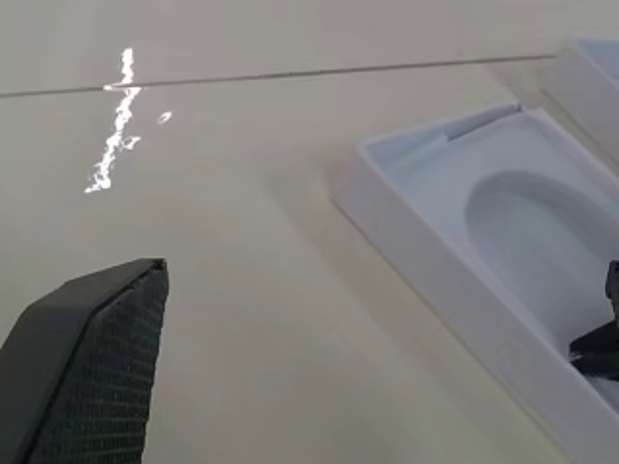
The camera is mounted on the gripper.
The real-world distance between the spot at pixel [336, 365] and the white insert located at [553, 222] is approximately 12.0 centimeters.
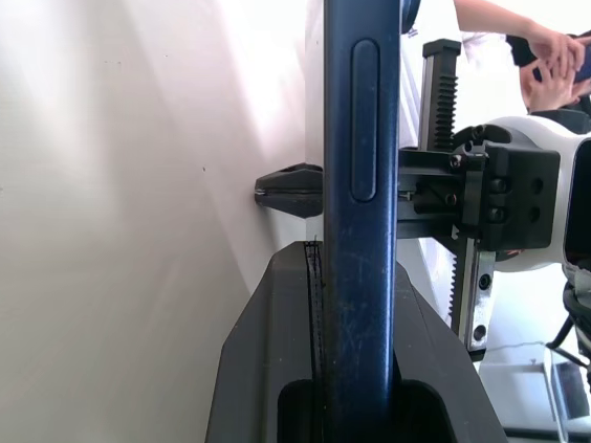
The real-world distance between the spot at pixel [177, 176] and the phone located at [359, 173] is approximately 6.1 centimeters.
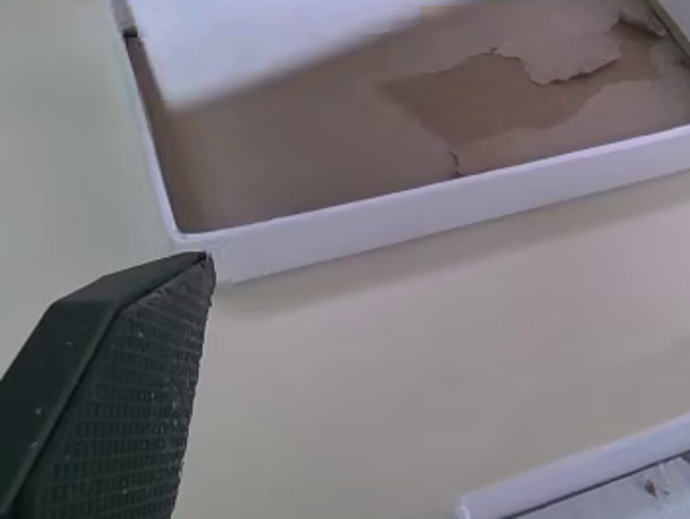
The real-world distance between the spot at pixel [561, 409] and the white box located at [441, 138] is approximately 8.3 centimeters.
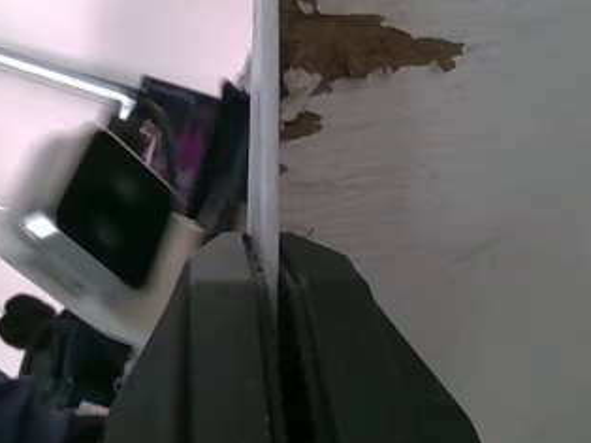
The real-world distance between the spot at pixel [326, 360] and the spot at pixel [411, 411] is approximately 0.9 centimeters.
